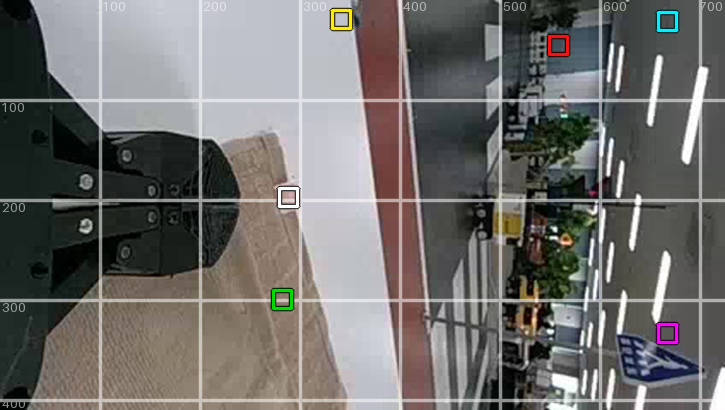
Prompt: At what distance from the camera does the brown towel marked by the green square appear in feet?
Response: I'd estimate 1 foot.

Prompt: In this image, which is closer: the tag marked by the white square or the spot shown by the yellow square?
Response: The tag marked by the white square is closer to the camera.

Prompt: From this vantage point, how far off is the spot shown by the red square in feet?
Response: I'd say 40 feet.

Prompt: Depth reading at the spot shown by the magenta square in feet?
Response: The camera is 18 feet from the spot shown by the magenta square.

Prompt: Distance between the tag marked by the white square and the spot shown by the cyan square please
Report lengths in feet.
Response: The distance is about 28 feet.

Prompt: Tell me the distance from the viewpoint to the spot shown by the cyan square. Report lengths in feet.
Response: It's roughly 21 feet from the lens.

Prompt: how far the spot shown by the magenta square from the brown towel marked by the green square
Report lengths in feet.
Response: About 23 feet.

